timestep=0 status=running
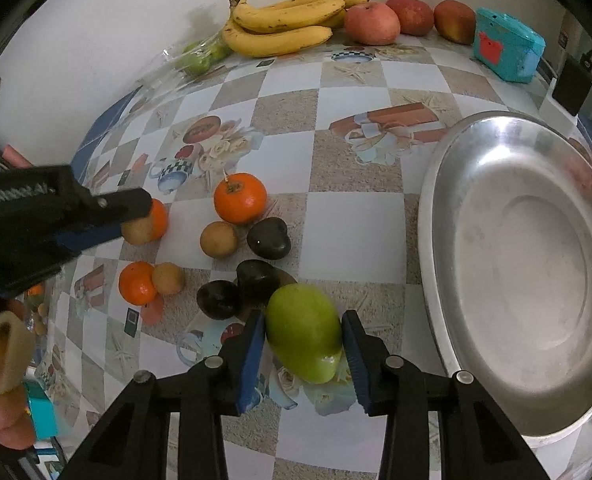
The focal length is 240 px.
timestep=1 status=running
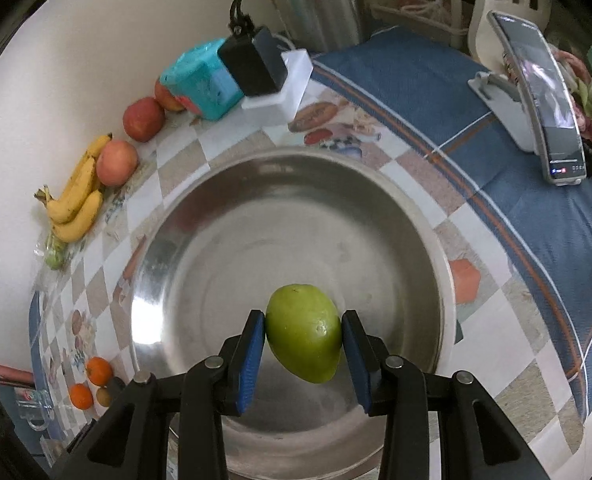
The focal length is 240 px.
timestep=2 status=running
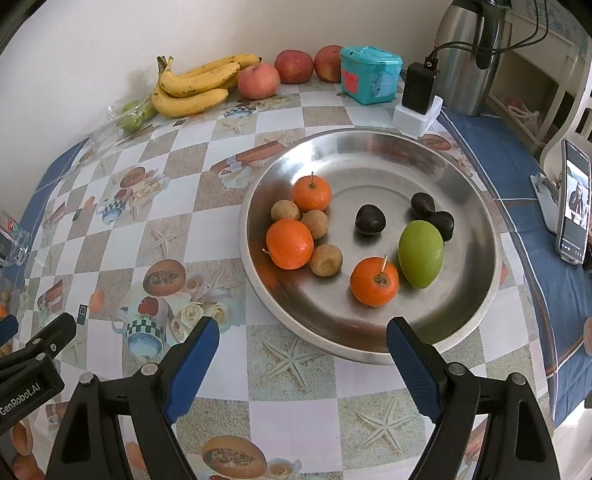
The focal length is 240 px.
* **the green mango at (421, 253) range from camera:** 16.3 cm.
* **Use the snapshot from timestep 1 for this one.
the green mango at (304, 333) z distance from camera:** 10.3 cm.
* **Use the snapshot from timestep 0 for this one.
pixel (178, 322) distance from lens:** 15.9 cm.
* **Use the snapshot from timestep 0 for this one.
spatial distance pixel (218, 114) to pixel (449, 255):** 25.9 cm.
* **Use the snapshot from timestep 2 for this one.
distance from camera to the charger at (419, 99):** 24.8 cm.
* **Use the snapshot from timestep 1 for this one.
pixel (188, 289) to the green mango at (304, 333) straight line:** 12.5 cm.
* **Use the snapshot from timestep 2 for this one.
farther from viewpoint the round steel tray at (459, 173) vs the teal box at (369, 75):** The teal box.
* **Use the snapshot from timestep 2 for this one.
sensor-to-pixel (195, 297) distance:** 19.6 cm.
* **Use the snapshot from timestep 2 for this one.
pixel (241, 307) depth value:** 18.8 cm.
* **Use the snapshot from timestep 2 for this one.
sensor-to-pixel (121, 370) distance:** 16.2 cm.
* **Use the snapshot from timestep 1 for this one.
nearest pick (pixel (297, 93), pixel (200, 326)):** Pixel (200, 326).
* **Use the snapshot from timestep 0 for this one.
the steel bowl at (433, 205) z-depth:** 10.8 cm.
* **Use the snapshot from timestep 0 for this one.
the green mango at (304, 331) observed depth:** 10.2 cm.
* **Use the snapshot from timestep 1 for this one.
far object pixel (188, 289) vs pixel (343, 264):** Pixel (188, 289).
